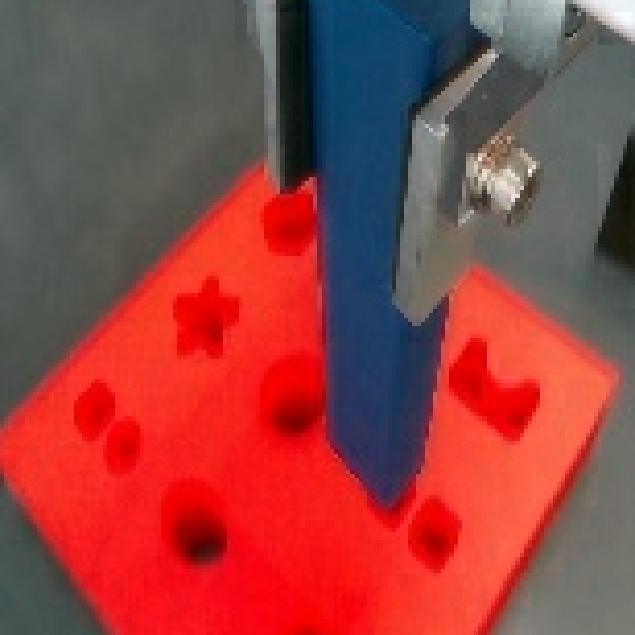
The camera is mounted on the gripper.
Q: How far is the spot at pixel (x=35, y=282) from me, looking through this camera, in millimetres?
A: The depth is 390 millimetres.
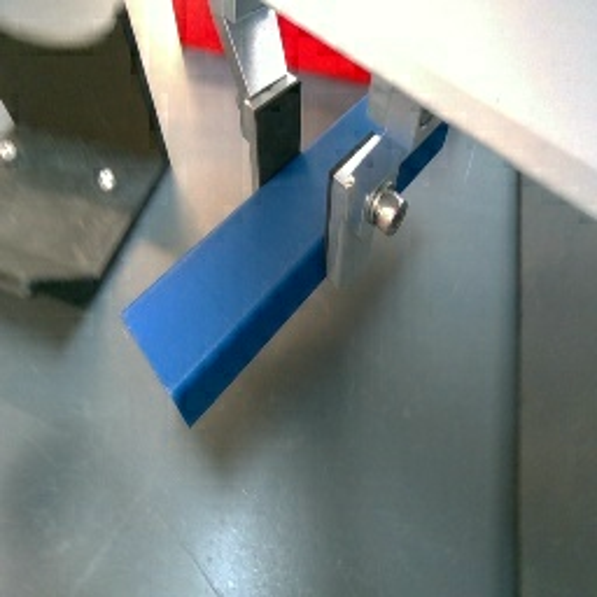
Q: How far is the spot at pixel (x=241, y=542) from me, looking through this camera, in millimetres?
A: The depth is 139 millimetres.
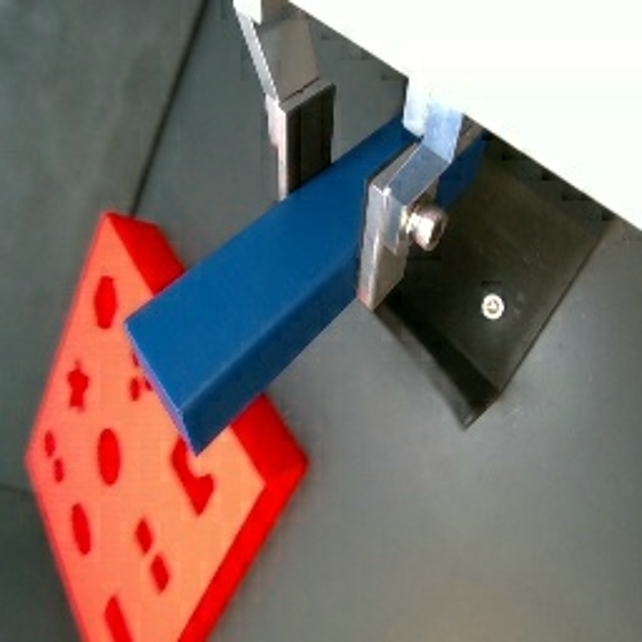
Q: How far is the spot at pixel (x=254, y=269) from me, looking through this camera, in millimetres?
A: The depth is 136 millimetres.
